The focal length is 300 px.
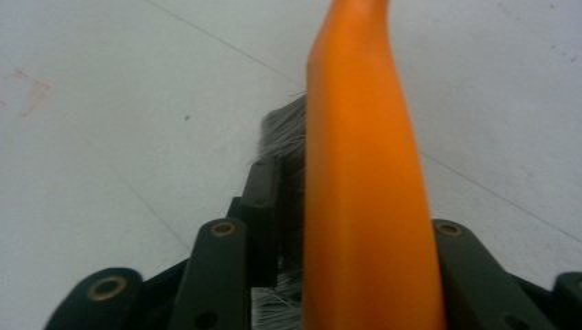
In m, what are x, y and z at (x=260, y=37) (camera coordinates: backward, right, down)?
(-0.167, -0.017, -0.071)

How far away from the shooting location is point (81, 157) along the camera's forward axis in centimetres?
16.3

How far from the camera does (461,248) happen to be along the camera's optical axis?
0.221ft

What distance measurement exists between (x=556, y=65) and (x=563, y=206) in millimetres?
62

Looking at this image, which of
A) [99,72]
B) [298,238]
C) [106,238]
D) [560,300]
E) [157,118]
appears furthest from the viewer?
[99,72]

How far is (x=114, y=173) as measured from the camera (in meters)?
0.15

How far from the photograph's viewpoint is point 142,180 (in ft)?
0.49

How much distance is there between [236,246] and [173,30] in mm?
167

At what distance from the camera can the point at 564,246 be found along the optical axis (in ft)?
0.34

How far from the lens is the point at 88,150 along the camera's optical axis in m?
0.16

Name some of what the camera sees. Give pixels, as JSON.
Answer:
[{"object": "orange handle", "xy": [364, 171]}]

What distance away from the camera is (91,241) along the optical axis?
14.3cm

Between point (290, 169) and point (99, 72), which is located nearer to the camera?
point (290, 169)

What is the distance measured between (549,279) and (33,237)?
0.22 m

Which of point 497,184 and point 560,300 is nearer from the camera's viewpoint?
point 560,300

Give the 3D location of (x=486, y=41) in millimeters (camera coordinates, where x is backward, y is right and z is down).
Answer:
(-137, 90, -57)

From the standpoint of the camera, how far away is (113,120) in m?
0.17

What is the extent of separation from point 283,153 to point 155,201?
7.0cm
